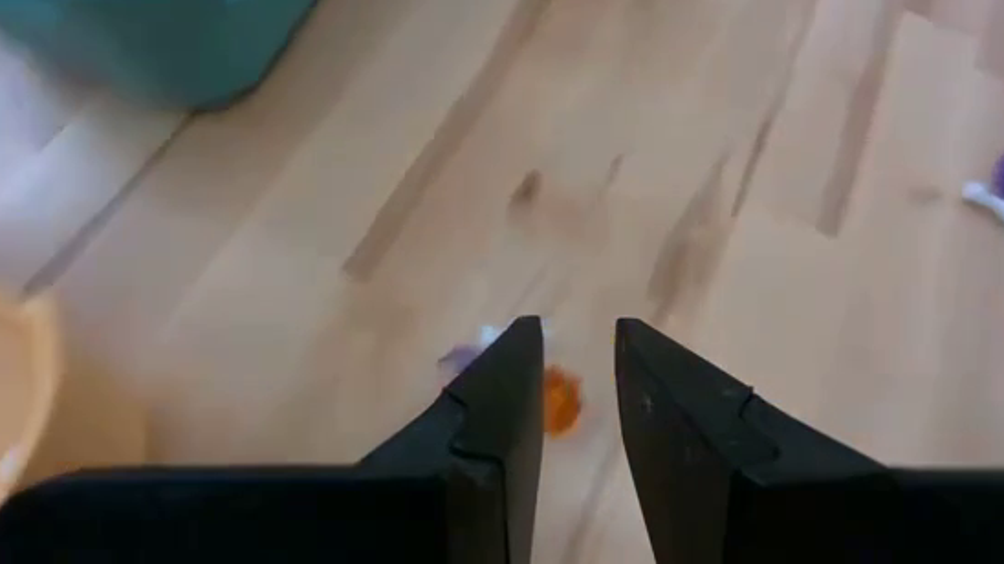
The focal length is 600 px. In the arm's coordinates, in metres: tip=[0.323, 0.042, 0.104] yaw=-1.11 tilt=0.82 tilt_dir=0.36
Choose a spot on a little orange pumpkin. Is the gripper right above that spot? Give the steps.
Little orange pumpkin: pixel (561, 400)
Going straight down, the gripper lands at: (524, 436)
Error right in the picture: about 0.013 m
Error up in the picture: about 0.013 m
Picture right, in the arm's axes = (cos(yaw), sin(yaw)) = (cos(-1.11), sin(-1.11)) = (0.445, -0.896)
Picture up, in the arm's axes = (-sin(yaw), cos(yaw)) = (0.896, 0.445)
Move = error right * picture right + error up * picture up = 0.013 * (0.445, -0.896) + 0.013 * (0.896, 0.445) = (0.017, -0.006) m
New position = tip + move = (0.323, 0.042) + (0.017, -0.006) = (0.340, 0.036) m
Length of the move = sqrt(0.017^2 + (-0.006)^2) = 0.018 m
Lined up (within 0.02 m)? 0.018 < 0.02, so yes
